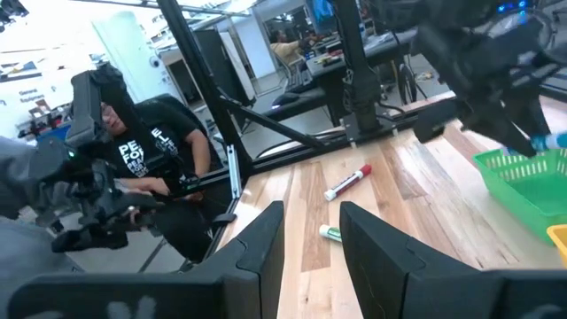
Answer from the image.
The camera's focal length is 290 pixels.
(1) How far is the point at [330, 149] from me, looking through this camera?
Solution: 30.5 in
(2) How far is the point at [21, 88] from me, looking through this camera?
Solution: 147.9 in
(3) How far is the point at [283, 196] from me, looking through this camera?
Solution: 26.0 in
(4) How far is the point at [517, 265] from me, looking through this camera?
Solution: 12.4 in
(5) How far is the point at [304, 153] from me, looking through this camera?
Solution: 31.1 in
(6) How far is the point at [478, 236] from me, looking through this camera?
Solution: 14.5 in
